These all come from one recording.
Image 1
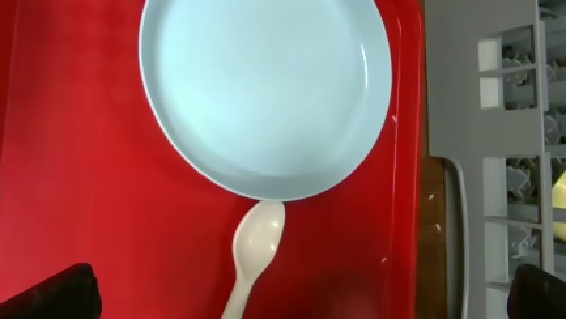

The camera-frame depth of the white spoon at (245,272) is 279 millimetres.
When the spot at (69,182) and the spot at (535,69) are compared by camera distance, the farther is the spot at (535,69).
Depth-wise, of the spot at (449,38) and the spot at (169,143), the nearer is the spot at (169,143).
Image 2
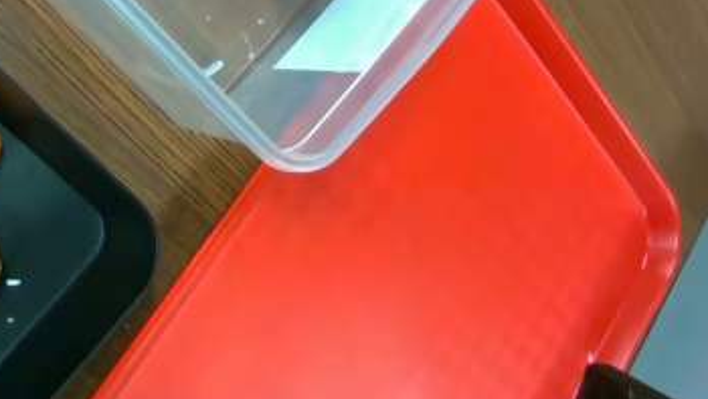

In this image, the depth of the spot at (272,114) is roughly 236 millimetres.
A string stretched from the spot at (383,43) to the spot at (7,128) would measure 144 millimetres.
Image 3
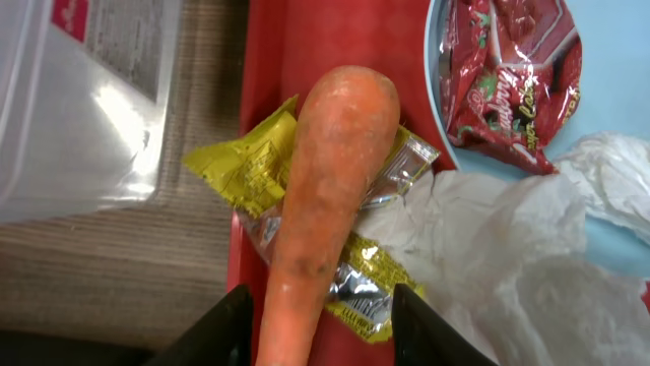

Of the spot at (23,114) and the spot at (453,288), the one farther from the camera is the spot at (453,288).
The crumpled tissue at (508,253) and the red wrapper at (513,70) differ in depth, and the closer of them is the crumpled tissue.
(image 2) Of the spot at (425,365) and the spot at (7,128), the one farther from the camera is the spot at (425,365).
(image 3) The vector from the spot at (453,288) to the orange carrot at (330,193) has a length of 53 millimetres.
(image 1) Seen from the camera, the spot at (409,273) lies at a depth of 344 millimetres.
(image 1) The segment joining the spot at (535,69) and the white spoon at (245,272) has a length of 251 millimetres.
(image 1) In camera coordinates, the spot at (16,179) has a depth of 231 millimetres.
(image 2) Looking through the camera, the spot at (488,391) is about 410 millimetres away.
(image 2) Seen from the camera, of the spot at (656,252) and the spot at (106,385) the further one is the spot at (656,252).
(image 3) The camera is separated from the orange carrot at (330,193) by 122 millimetres.
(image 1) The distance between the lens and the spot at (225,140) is 280 millimetres.
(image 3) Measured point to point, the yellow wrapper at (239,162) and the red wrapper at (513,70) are 124 millimetres apart.
